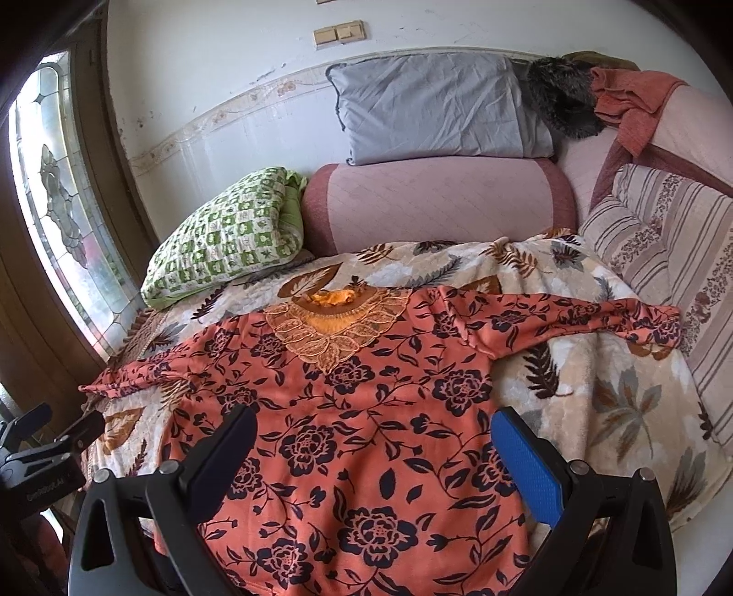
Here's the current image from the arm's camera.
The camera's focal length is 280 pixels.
What distance separates point [228, 118] from the camera (meters)? Answer: 0.750 m
distance from camera to point [292, 114] (meters)? Answer: 0.748 m
What's the camera depth reading for point [237, 336] (meters)? Answer: 0.501 m
In terms of distance from the camera, does point [153, 187] exceed point [309, 299]? Yes or no? Answer: yes
Based on this photo, what's the distance between point [383, 398] and point [237, 336] (meters)? Answer: 0.316 m
